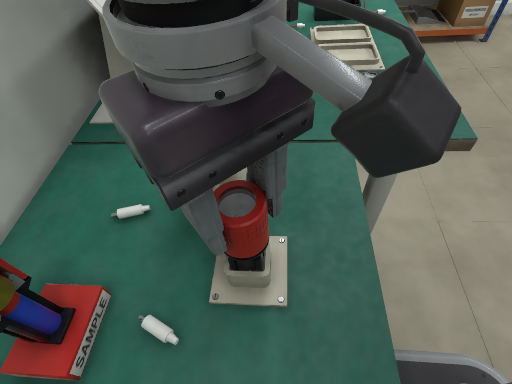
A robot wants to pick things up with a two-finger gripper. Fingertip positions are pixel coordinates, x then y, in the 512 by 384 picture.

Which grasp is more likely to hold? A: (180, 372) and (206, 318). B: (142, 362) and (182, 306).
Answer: B

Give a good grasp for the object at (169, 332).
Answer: [[146, 348], [171, 313]]

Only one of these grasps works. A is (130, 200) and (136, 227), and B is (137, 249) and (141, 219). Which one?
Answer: A

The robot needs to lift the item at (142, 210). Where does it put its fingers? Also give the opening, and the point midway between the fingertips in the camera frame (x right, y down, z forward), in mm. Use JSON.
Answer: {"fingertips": [[132, 203], [132, 224]], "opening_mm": 32, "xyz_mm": [-152, 27, 361]}

